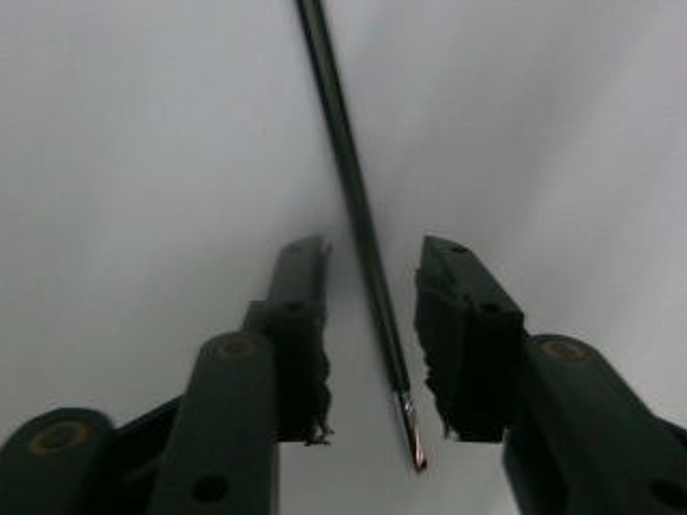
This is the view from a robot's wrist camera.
Operator: depth of the spot at pixel [286, 106]
Robot: 11.1 centimetres.
Operator: The thin black stick at [355, 202] — depth?
Robot: 11.9 centimetres.
Operator: distance from camera to the spot at pixel [333, 41]?
Robot: 10.9 centimetres.
